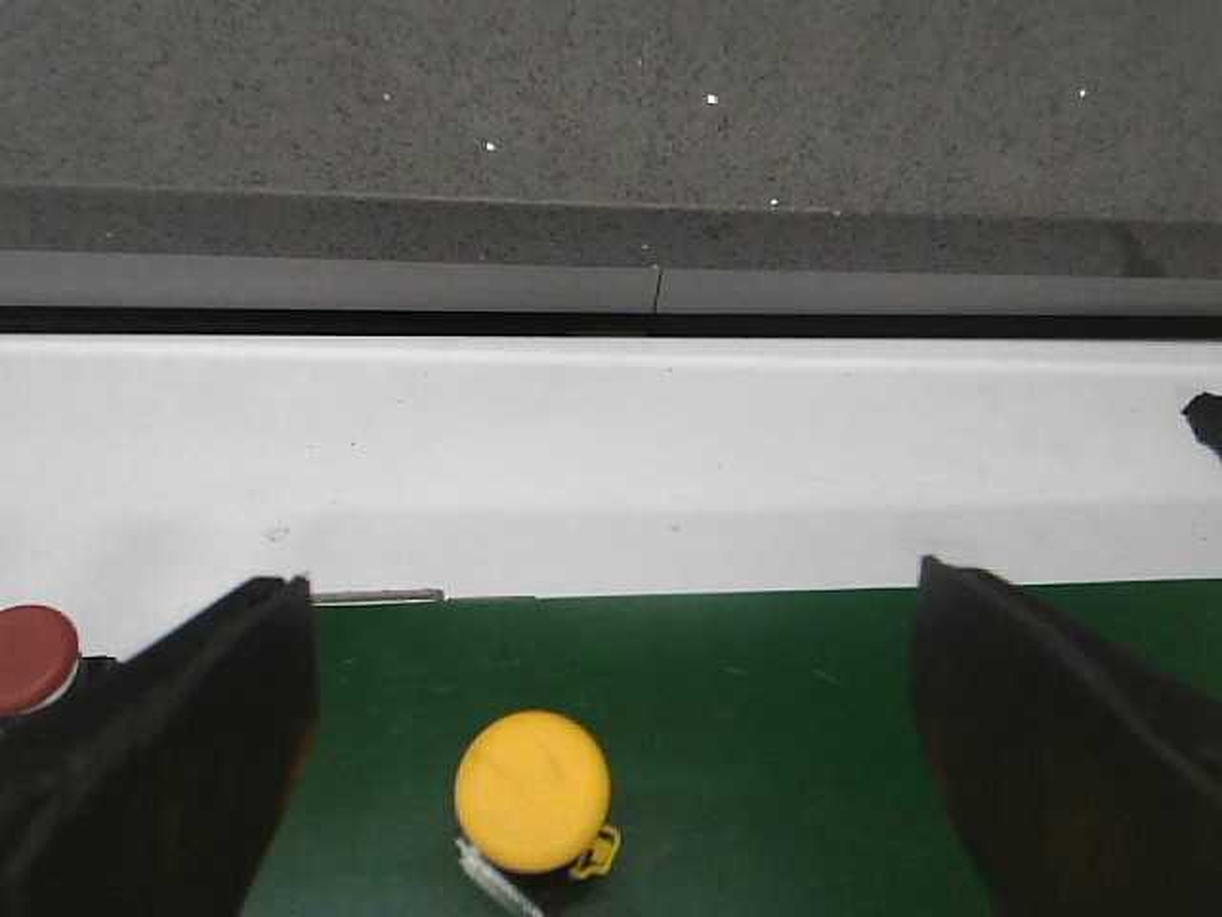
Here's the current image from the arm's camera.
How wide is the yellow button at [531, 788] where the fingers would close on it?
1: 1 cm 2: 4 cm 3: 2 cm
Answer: 2
